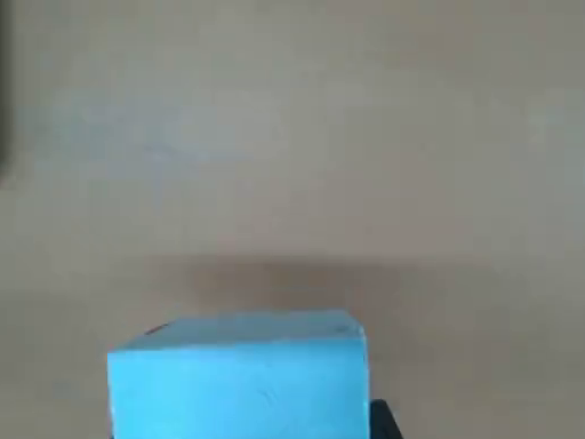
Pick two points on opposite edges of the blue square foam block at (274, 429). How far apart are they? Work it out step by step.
Physical size ≈ 6.0 cm
Edges: (114, 435), (367, 426)
Apparent size = √((367 − 114)² + (435 − 426)²) = 253 px
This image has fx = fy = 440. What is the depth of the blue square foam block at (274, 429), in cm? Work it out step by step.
Depth = focal length × physical size / apparent size = 440 × 6.0 / 253 = 10.4 cm
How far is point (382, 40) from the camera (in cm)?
29.6
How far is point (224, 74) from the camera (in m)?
0.293
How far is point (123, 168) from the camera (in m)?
0.299
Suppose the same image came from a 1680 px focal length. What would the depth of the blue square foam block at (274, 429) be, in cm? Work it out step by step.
Depth = focal length × physical size / apparent size = 1680 × 6.0 / 253 = 39.8 cm
